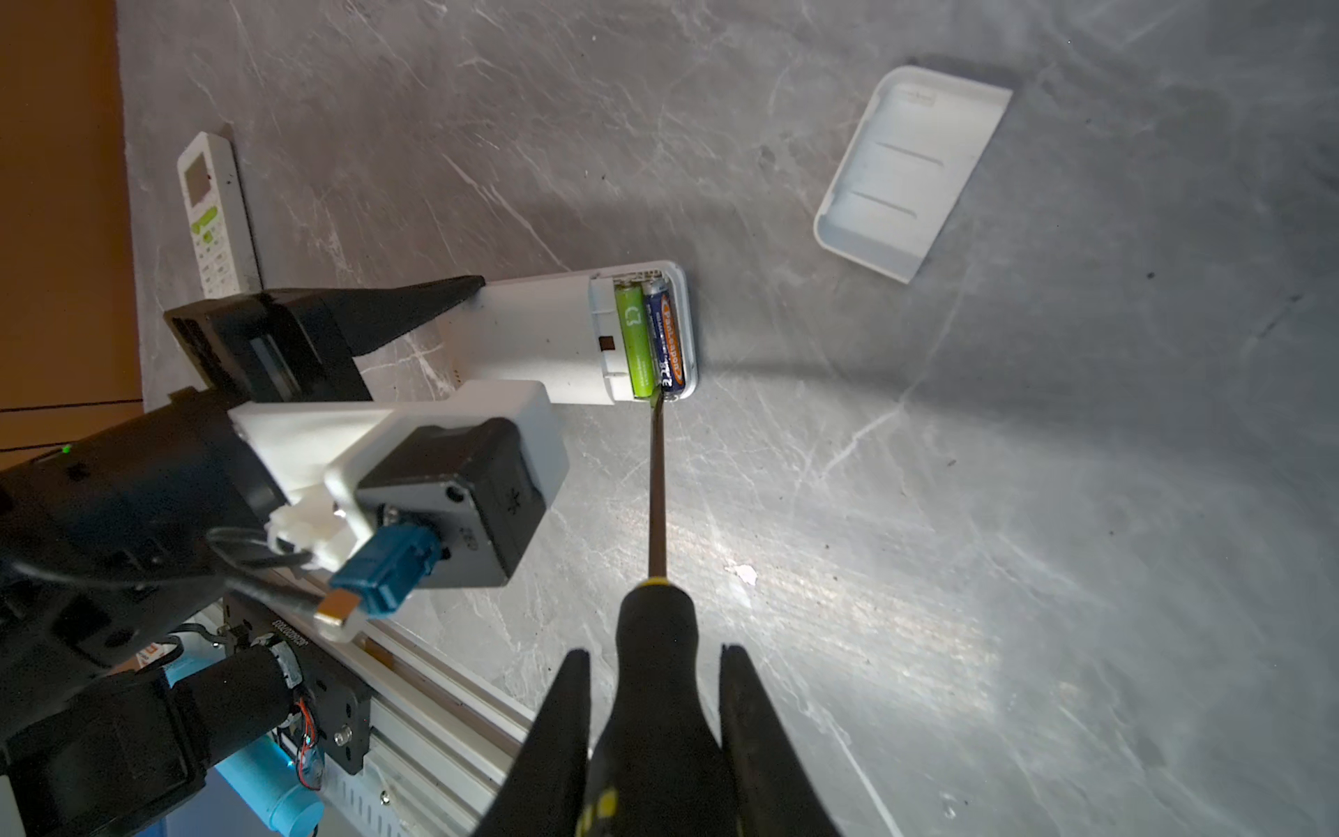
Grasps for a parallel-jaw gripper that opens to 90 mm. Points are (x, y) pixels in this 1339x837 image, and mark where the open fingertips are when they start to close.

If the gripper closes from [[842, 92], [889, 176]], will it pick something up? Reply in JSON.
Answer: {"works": true}

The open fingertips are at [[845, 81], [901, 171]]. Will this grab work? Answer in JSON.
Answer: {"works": true}

